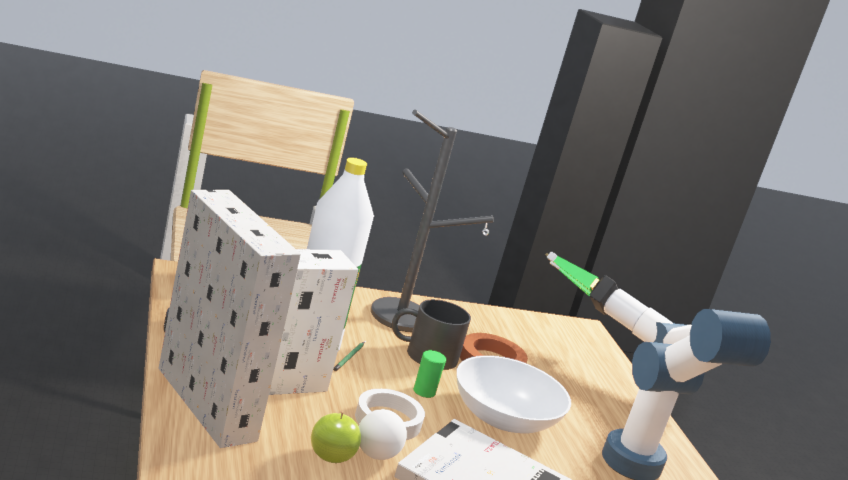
> Note to self: check how much farther the bowl near column 511, row 394 is from the camera than the box near column 227, row 315. Report lengths in m.
Around 0.34 meters deeper.
> Note to self: check how much farther the mug near column 435, row 330 is from the camera than the ball near column 382, row 434. Report lengths in m.
Around 0.29 meters deeper.
> please estimate depth for pixel column 826, row 260
Report lengths in m.
5.68 meters, roughly.
> does pixel column 196, row 318 exceed 0.9 meters in distance from the camera
yes
> What distance separates pixel column 354, row 349 from the camera, in m?
About 1.65 meters.
